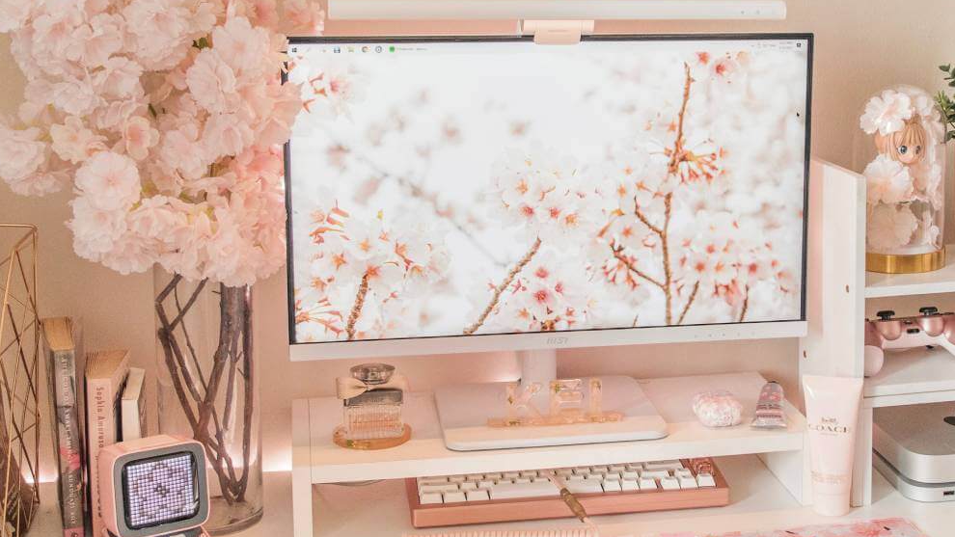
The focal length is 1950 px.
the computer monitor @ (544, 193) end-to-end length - 0.51 m.
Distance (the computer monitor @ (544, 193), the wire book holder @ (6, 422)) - 0.55 m.
